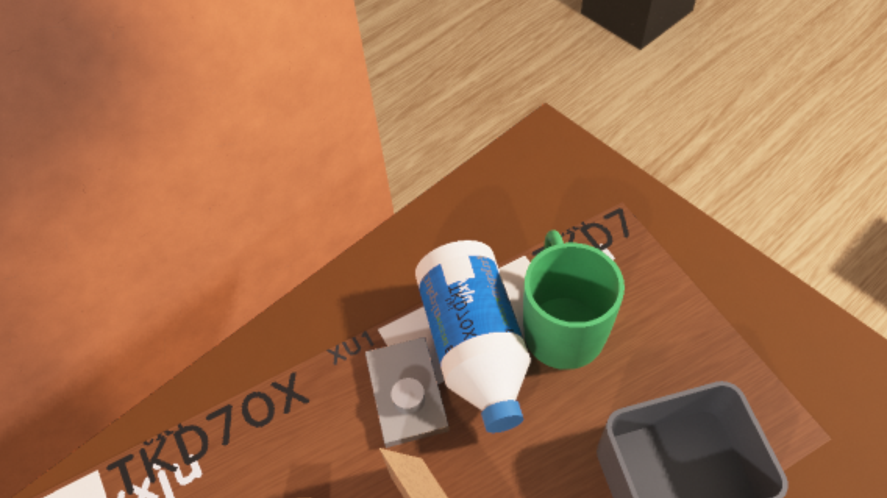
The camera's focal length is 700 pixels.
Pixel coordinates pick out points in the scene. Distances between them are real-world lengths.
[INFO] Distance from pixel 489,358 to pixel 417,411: 8.2 cm
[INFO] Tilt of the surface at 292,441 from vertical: 90°
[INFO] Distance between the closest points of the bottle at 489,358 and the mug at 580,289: 0.6 cm
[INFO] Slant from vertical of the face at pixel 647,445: 90°
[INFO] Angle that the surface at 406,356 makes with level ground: 0°
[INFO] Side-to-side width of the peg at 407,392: 2.6 cm
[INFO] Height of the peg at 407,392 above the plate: 1.3 cm
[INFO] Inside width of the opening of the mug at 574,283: 6.9 cm
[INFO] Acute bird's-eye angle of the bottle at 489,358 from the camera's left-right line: 76°
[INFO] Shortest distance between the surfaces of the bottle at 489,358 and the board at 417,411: 1.2 cm
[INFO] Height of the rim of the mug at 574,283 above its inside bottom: 7.5 cm
